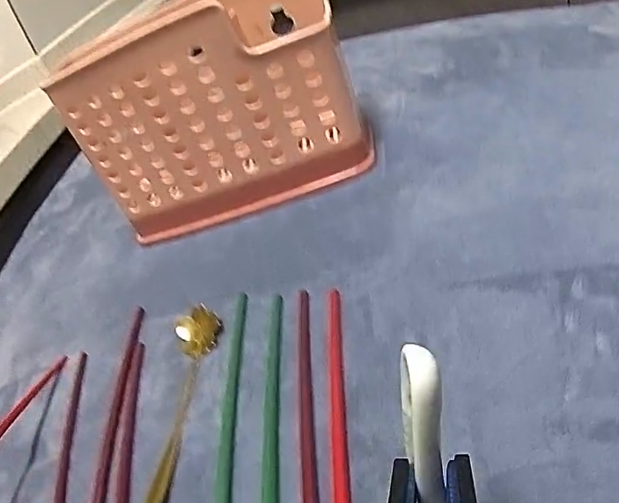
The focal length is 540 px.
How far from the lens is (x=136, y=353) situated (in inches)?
12.52

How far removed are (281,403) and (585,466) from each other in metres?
0.142

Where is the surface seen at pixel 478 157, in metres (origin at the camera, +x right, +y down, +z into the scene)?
(0.104, -0.062, 0.331)

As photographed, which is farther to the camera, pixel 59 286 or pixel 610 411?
pixel 59 286

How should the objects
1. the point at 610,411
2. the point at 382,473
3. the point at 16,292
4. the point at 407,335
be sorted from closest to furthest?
the point at 610,411
the point at 382,473
the point at 407,335
the point at 16,292

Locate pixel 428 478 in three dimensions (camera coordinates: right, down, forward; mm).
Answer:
(25, 50, 111)

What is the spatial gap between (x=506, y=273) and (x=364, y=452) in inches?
4.41

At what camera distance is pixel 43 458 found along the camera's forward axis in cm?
29.4

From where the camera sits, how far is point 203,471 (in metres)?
0.242

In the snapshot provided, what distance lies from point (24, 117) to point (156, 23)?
55.2cm

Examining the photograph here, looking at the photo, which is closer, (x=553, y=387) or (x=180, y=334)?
(x=553, y=387)

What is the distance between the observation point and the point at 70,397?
32.1cm

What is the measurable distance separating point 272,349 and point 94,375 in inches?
5.23

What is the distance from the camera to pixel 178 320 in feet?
1.068

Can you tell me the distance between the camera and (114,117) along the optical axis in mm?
331

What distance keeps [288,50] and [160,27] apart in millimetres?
76

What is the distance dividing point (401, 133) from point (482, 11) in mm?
421

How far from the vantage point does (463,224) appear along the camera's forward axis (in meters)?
0.292

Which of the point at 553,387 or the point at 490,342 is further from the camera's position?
the point at 490,342

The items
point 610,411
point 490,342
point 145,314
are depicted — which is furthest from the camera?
point 145,314

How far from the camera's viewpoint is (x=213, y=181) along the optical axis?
14.28 inches

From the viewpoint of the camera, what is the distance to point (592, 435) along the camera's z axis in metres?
0.181

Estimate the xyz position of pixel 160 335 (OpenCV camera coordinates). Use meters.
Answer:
(-0.092, 0.048, 0.324)
